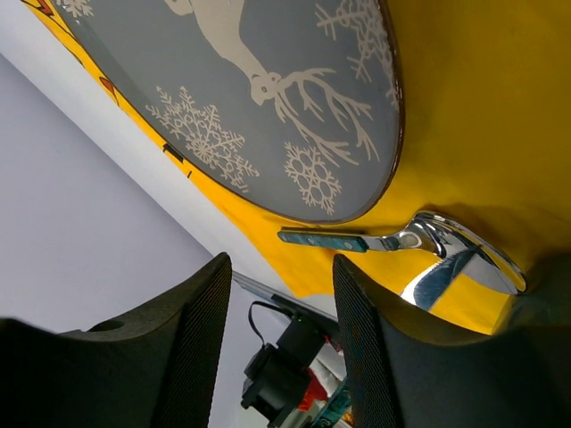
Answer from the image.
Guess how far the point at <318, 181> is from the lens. 0.180m
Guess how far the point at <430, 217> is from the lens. 0.155m
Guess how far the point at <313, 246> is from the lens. 0.274m
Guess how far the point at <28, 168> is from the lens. 0.590m
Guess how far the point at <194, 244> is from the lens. 0.757m
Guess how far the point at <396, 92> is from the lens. 0.095m
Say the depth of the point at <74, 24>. 0.203m
